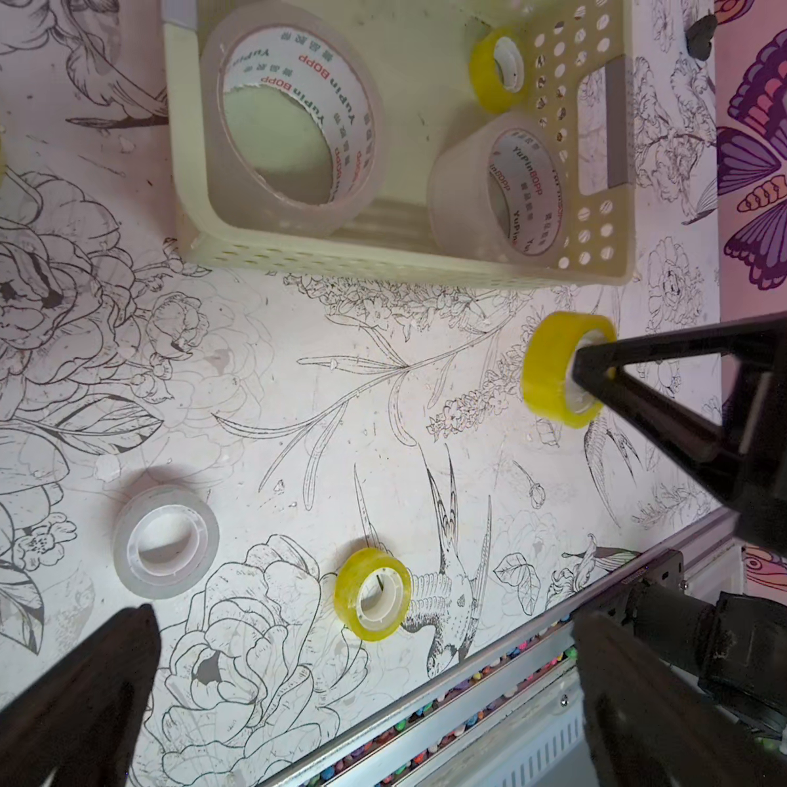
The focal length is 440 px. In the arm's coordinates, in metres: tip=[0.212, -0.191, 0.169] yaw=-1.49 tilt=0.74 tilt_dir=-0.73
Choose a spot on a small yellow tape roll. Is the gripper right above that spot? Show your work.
Small yellow tape roll: at (375, 580)
Where the gripper would land: (201, 502)
Error right in the picture ≈ 0.114 m
Error up in the picture ≈ -0.066 m
Picture right, in the arm's axes = (cos(yaw), sin(yaw)) = (cos(-1.49), sin(-1.49)) = (0.081, -0.997)
Picture up, in the arm's axes = (-sin(yaw), cos(yaw)) = (0.997, 0.081)
Move = error right × picture right + error up × picture up = 0.114 × (0.081, -0.997) + (-0.066) × (0.997, 0.081) = (-0.057, -0.119) m
New position = tip + move = (0.212, -0.191) + (-0.057, -0.119) = (0.155, -0.310) m
Distance to move = √((-0.057)² + (-0.119)²) = 0.132 m
Lined up (within 0.02 m)? 0.132 ≥ 0.02, so no
